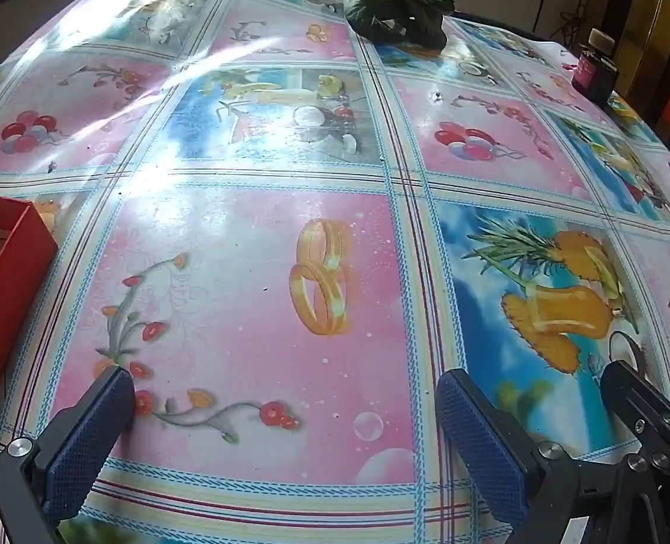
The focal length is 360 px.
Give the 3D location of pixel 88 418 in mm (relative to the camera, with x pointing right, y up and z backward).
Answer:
(-61, -38, -71)

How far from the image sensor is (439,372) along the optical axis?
12.2 centimetres

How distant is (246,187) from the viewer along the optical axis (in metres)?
0.16

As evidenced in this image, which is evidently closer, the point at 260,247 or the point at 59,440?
the point at 59,440

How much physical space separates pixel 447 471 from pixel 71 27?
0.41m

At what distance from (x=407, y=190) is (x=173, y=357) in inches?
5.11

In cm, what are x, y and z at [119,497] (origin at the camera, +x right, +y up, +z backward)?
(-6.4, -7.1, -8.2)

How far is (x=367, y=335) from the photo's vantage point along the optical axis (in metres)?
0.13

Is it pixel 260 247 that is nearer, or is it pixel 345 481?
pixel 345 481

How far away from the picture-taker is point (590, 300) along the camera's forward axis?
15.0 centimetres

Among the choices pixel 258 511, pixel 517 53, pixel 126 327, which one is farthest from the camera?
pixel 517 53

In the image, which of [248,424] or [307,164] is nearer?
[248,424]

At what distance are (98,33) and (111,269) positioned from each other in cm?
25.0

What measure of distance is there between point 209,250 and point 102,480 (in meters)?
0.10

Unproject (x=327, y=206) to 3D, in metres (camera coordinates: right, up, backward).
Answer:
(-0.003, 0.029, -0.161)

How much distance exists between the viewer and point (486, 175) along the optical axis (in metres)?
0.19

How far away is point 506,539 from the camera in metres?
0.09

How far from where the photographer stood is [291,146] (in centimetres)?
18.5

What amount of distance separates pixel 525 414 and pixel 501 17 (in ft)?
4.70

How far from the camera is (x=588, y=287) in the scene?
0.15m

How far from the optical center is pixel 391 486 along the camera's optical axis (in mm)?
97

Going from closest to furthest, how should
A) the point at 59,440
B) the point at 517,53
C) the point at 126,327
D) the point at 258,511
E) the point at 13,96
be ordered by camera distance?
the point at 59,440
the point at 258,511
the point at 126,327
the point at 13,96
the point at 517,53

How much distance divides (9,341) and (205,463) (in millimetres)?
97
